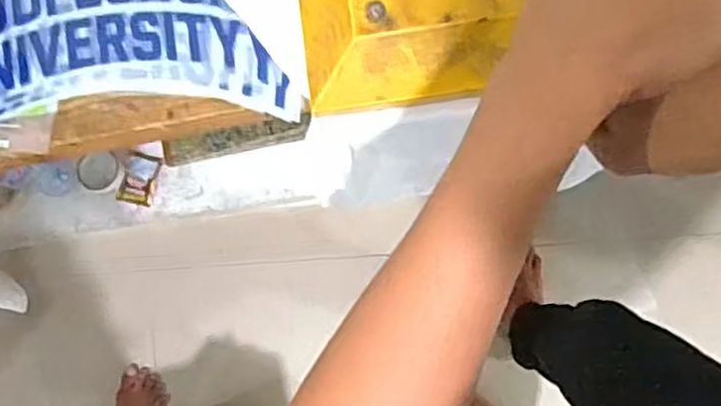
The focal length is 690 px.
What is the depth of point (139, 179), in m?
1.393
